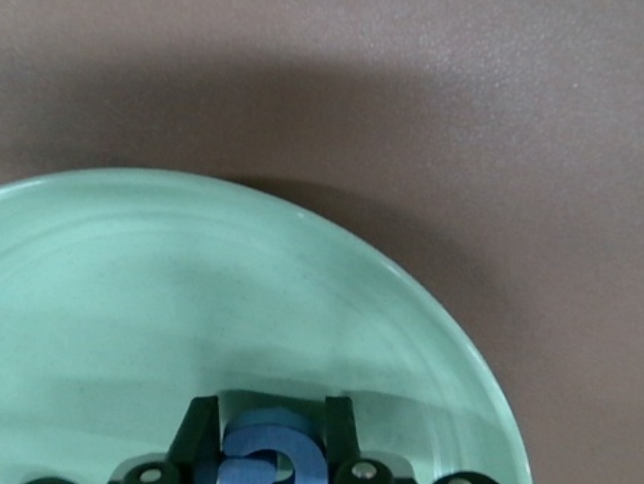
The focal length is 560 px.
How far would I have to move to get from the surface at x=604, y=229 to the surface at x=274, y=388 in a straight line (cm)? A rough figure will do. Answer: 10 centimetres
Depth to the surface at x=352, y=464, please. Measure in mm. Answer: 120 millimetres
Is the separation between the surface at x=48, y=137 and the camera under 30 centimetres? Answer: yes
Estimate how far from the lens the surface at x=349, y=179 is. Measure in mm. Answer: 147 millimetres
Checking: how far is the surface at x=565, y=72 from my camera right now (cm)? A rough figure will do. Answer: 14 centimetres
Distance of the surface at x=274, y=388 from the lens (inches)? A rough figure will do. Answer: 6 inches
